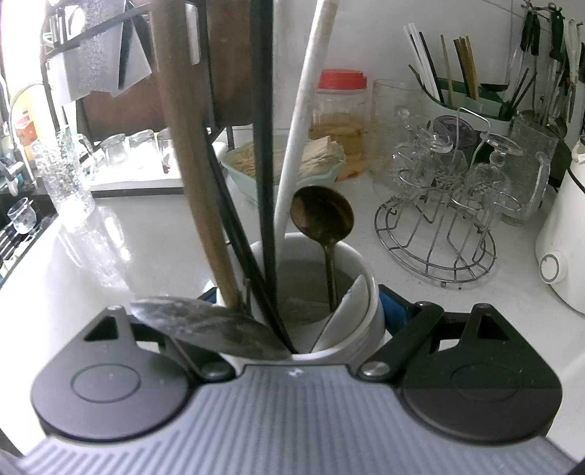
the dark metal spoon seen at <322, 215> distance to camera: 10.9 centimeters
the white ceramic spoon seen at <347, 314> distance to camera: 9.8 centimeters
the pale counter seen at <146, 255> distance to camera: 29.9 centimeters
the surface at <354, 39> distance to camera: 36.6 centimeters
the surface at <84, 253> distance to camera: 29.9 centimeters
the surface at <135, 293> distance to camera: 25.2 centimeters
